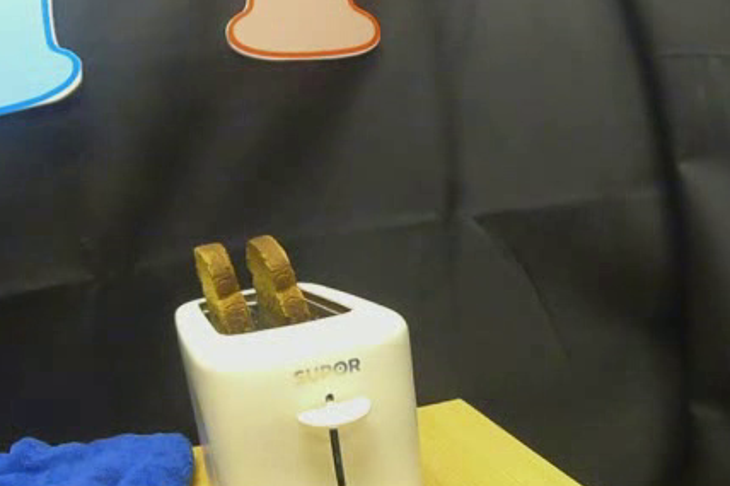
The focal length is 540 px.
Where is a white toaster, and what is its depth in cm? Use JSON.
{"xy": [302, 386], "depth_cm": 27.7}
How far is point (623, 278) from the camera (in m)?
0.473
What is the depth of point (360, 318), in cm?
31.0
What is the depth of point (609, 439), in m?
0.510
